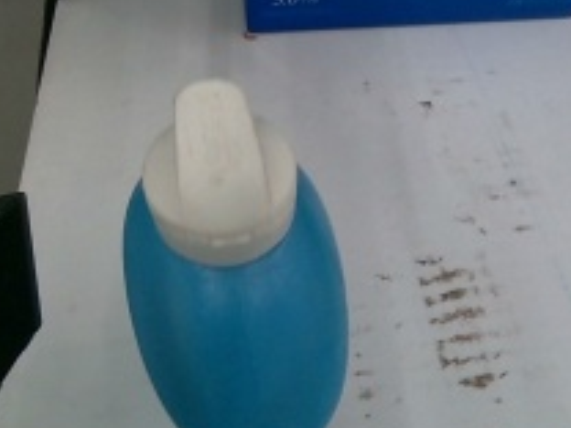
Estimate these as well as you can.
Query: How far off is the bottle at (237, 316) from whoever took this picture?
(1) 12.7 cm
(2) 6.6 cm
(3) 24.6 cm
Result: 1
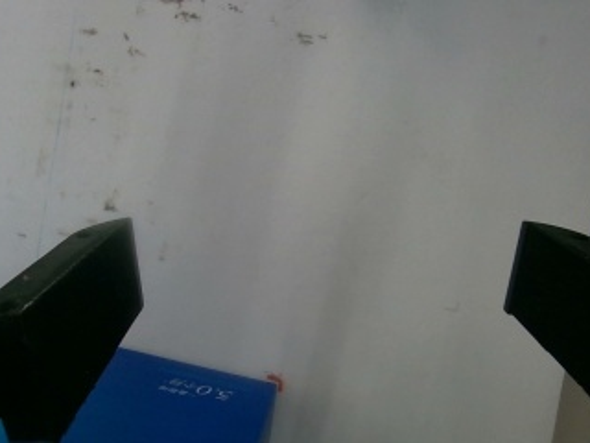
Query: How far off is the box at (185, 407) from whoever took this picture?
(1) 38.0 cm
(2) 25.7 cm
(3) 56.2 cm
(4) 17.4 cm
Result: 4
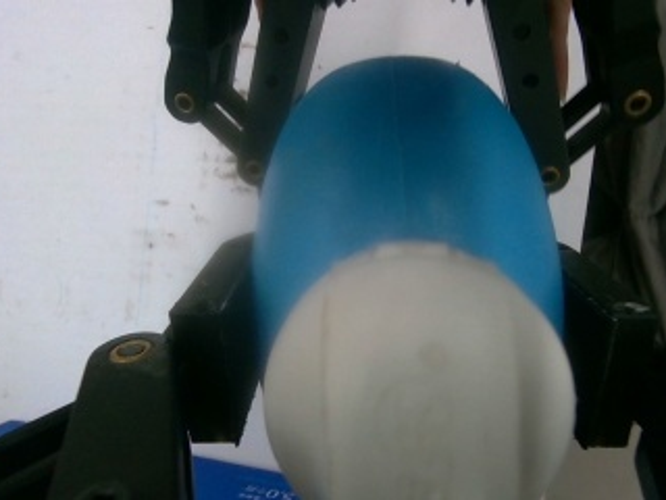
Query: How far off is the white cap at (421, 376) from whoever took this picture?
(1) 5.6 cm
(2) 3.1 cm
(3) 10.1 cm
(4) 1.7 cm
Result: 1
